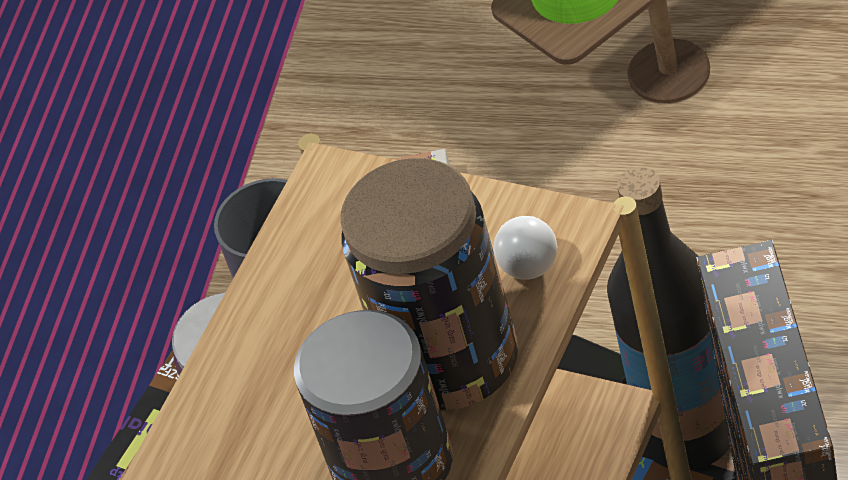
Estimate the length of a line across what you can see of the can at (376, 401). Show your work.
Real size ≈ 7.2 cm
Endpoints: (311, 422), (431, 384)
Apparent size = sqrt((431 - 311)^2 + (422 - 384)^2) = 126 px
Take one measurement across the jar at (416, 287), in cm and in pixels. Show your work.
Real size ≈ 8.2 cm
Endpoints: (361, 304), (496, 263)
Apparent size = sqrt((496 - 361)^2 + (304 - 263)^2) = 141 px
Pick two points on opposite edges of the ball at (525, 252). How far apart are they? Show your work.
Real size ≈ 3.9 cm
Endpoints: (525, 216), (525, 279)
Apparent size = 279 - 216 = 63 px
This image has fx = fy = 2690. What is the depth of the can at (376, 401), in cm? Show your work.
Depth = focal length * real size / apparent size = 2690 * 7.2 / 126 = 153.7 cm
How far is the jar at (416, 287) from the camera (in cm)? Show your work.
Depth = focal length * real size / apparent size = 2690 * 8.2 / 141 = 156.4 cm
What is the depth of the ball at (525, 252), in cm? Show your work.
Depth = focal length * real size / apparent size = 2690 * 3.9 / 63 = 166.5 cm
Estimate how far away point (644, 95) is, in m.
2.33
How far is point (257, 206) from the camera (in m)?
2.24
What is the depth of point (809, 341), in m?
2.14
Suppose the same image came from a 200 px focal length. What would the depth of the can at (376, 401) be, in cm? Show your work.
Depth = focal length * real size / apparent size = 200 * 7.2 / 126 = 11.4 cm
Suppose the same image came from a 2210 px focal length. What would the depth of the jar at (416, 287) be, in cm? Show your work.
Depth = focal length * real size / apparent size = 2210 * 8.2 / 141 = 128.5 cm
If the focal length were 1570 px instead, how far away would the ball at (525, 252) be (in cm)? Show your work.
Depth = focal length * real size / apparent size = 1570 * 3.9 / 63 = 97.2 cm
